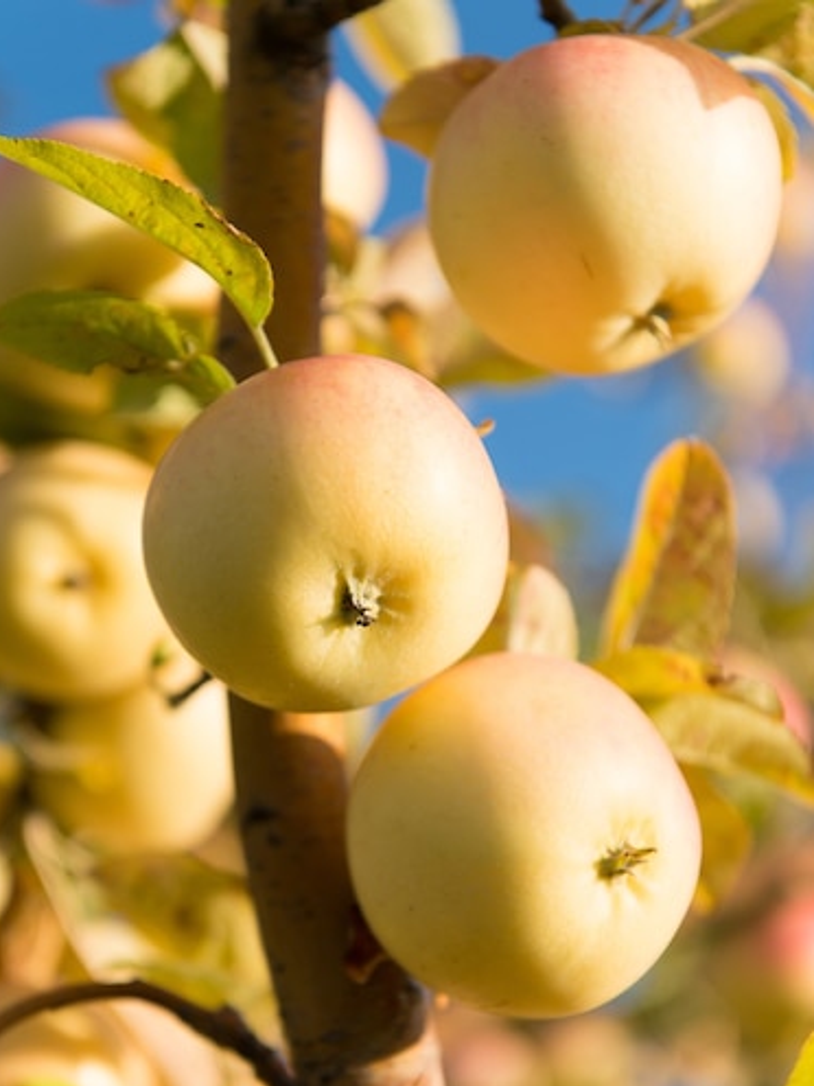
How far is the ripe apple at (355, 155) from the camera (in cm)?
99.8
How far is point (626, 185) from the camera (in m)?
0.751
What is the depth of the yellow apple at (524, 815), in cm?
71.9
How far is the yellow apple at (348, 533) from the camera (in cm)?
69.3
